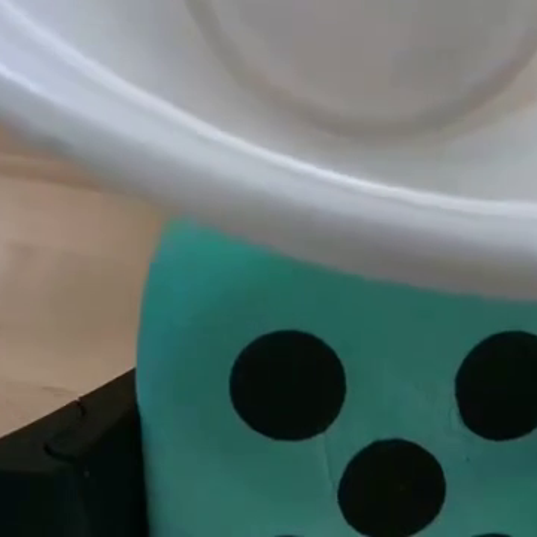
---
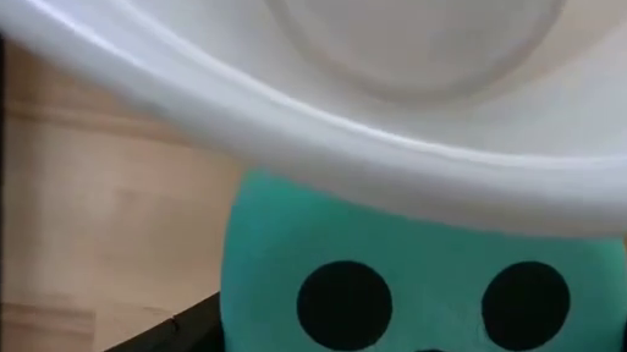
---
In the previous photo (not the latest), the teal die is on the right.
